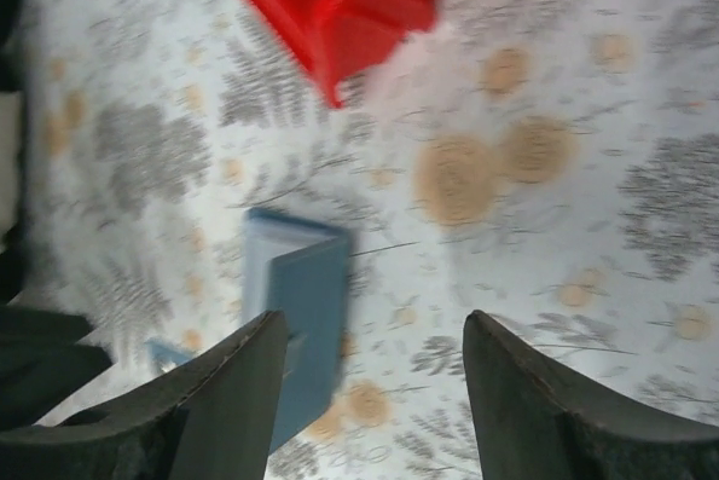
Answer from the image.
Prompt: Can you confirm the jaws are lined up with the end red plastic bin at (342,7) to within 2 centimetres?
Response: No.

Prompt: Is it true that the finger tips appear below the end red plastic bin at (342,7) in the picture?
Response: Yes.

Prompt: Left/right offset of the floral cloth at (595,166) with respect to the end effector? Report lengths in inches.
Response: Right by 3.8 inches.

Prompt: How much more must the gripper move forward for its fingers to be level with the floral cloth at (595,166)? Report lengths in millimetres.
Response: 92 millimetres.

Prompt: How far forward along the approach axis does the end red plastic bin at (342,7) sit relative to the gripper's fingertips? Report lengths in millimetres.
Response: 124 millimetres.

